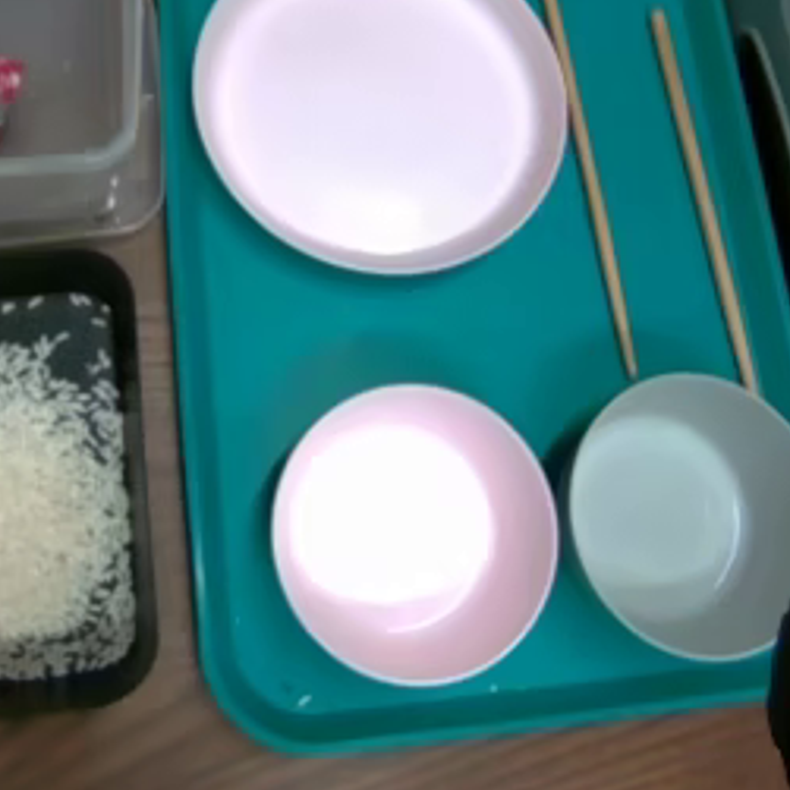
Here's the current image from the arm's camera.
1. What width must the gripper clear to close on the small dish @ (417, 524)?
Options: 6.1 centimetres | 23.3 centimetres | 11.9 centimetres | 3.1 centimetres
11.9 centimetres
